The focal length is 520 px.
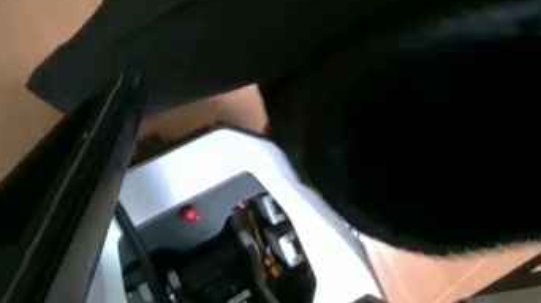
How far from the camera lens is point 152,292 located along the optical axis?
0.926 meters

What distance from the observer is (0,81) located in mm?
1022

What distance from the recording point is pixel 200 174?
0.930 meters

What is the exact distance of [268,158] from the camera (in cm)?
95.8

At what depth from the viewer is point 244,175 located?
0.957 m

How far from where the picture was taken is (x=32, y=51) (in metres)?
1.032

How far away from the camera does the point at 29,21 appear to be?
1023mm

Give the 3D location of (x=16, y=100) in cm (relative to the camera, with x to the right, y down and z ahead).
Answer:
(-50.0, -10.3, 103.5)

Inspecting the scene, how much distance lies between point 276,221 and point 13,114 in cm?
55.8

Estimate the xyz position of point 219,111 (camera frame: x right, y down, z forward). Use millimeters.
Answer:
(-111, -90, 1134)

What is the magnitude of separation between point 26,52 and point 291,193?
0.592 metres

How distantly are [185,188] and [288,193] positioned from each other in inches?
7.56

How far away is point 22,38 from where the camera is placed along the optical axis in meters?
1.025

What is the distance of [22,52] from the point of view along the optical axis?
1.028 metres

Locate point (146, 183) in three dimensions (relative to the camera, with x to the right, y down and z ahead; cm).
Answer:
(-21.0, 5.3, 89.8)

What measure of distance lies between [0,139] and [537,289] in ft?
3.236
